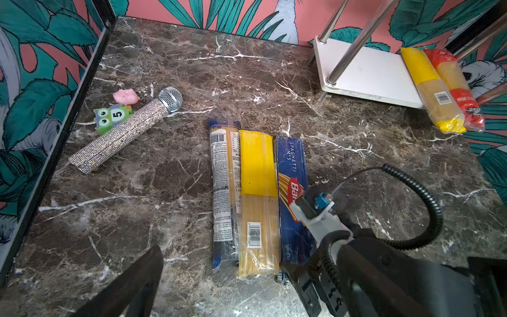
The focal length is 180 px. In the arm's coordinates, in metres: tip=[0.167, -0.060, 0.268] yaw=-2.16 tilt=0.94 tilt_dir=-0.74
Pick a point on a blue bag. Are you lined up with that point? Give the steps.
Blue bag: at (223, 175)
Going straight down, the gripper lands at: (218, 250)
Gap right in the picture ≈ 0.002 m
Gap up in the picture ≈ 0.121 m
Picture right, in the arm's axes = (cos(yaw), sin(yaw)) = (cos(-2.16), sin(-2.16)) = (-0.556, -0.831)
Picture up, in the arm's axes = (-sin(yaw), cos(yaw)) = (0.831, -0.556)
Move = gap right × picture right + gap up × picture up = 0.002 × (-0.556, -0.831) + 0.121 × (0.831, -0.556) = (0.099, -0.069) m
Target = tip + move = (0.167, -0.060) + (0.099, -0.069) = (0.266, -0.129) m
Distance to move = √(0.099² + (-0.069)²) = 0.121 m
Lined up (within 0.02 m)? 0.121 ≥ 0.02, so no
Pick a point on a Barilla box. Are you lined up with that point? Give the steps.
Barilla box: at (290, 165)
Going straight down, the gripper lands at: (218, 250)
Gap right in the picture ≈ 0.144 m
Gap up in the picture ≈ 0.150 m
Picture right, in the arm's axes = (cos(yaw), sin(yaw)) = (cos(-2.16), sin(-2.16)) = (-0.556, -0.831)
Picture up, in the arm's axes = (-sin(yaw), cos(yaw)) = (0.831, -0.556)
Move = gap right × picture right + gap up × picture up = 0.144 × (-0.556, -0.831) + 0.150 × (0.831, -0.556) = (0.045, -0.203) m
Target = tip + move = (0.167, -0.060) + (0.045, -0.203) = (0.212, -0.263) m
Distance to move = √(0.045² + (-0.203)²) = 0.208 m
Lined up (within 0.02 m)? 0.208 ≥ 0.02, so no
